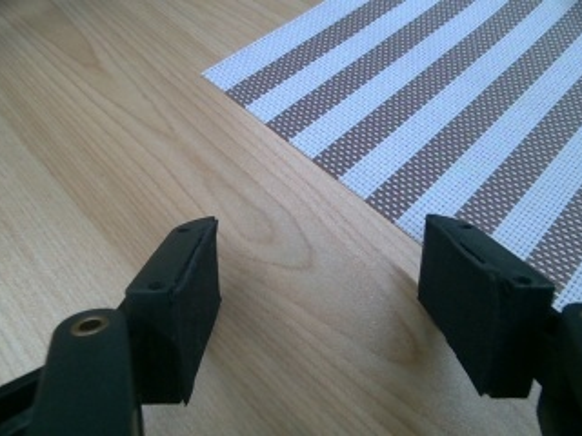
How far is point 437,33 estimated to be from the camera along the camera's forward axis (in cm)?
16.7

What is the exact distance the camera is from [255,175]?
127 millimetres

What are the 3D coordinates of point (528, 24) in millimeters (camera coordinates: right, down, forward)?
(103, -84, 170)

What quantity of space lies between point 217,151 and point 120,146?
0.033 metres

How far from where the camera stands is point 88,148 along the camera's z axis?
0.436ft

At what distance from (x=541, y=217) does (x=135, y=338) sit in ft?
0.385

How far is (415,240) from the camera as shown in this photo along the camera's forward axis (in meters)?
0.115

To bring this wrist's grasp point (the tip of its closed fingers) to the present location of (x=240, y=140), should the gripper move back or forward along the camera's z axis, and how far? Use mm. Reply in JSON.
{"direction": "forward", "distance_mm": 22}

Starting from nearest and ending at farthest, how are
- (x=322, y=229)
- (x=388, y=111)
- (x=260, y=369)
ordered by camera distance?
(x=260, y=369), (x=322, y=229), (x=388, y=111)

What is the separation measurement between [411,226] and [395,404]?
5.0 centimetres

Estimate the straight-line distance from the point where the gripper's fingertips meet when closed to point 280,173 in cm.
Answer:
2.8

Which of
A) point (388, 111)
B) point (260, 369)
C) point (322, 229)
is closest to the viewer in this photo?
point (260, 369)

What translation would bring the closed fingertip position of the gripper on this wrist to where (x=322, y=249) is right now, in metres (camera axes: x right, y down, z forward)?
(0.001, 0.003, 0.001)

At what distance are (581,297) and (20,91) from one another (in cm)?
19.7

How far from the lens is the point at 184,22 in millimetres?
169

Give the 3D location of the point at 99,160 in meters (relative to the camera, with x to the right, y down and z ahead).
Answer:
(-0.064, -0.019, 0.130)

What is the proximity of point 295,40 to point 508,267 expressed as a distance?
13.1 cm

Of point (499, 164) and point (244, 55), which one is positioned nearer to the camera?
point (499, 164)

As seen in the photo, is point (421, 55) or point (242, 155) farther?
point (421, 55)

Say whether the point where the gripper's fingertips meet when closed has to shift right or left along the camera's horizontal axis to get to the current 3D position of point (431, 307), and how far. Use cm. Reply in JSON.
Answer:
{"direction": "right", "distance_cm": 2.7}

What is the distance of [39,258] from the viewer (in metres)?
0.112

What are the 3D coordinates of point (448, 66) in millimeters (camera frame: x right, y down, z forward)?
(62, -60, 156)

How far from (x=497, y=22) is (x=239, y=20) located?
112mm

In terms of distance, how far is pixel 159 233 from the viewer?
116mm

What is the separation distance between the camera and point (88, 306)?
0.344ft

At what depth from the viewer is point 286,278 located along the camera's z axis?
0.358 feet
